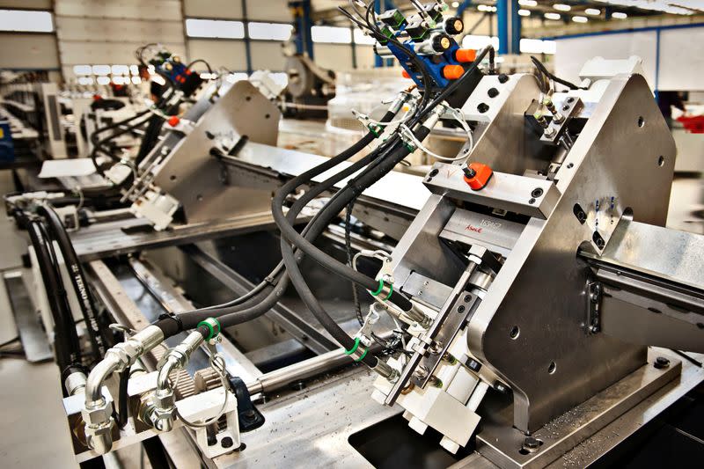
Let me know the length of the hose fitting at pixel <99, 377>. Report lengths in m.
Answer: 0.21 metres
So how long's the machined metal part at pixel <562, 263> in m?
Answer: 0.68 metres
between the hose fitting at pixel <99, 377> and the machined metal part at pixel <562, 263> which is further from camera
Answer: the machined metal part
In this picture, how far from the camera is the hydraulic hose at pixel <264, 288> in m?
Answer: 1.63 metres
